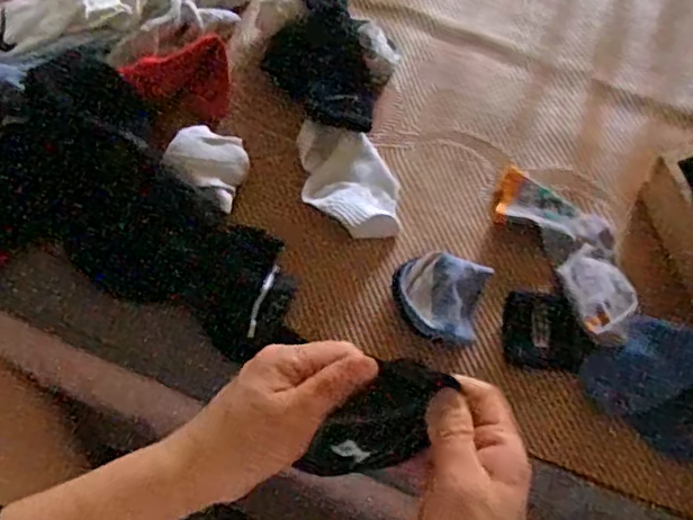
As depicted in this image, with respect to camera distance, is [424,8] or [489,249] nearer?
[489,249]

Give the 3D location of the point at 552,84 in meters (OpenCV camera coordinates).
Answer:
(0.237, -0.200, 0.740)

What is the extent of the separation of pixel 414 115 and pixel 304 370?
1.409ft

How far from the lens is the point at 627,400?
57.9 centimetres

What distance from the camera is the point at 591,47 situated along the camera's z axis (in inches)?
30.25

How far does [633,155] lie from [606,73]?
0.380 ft

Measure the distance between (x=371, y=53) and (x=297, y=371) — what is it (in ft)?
1.390

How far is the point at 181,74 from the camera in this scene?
65.6 cm

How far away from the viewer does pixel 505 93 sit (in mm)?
731

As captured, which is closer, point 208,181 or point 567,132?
point 208,181

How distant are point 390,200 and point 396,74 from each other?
0.552 ft

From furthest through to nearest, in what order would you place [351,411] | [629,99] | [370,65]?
[629,99] > [370,65] > [351,411]

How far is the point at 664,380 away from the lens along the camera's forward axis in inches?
22.45

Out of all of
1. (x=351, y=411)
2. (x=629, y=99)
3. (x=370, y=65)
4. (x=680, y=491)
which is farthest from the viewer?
(x=629, y=99)

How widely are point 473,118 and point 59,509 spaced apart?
0.557 m

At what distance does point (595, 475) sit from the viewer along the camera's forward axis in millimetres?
586

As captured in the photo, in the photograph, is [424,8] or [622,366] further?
[424,8]

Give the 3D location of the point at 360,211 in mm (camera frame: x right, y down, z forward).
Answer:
(13, -47, 619)

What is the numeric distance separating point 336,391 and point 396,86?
0.468m

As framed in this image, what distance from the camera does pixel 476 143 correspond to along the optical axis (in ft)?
2.284

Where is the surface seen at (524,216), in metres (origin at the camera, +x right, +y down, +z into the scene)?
(0.179, -0.043, 0.647)

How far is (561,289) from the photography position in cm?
60.0

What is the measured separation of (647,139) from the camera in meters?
0.710
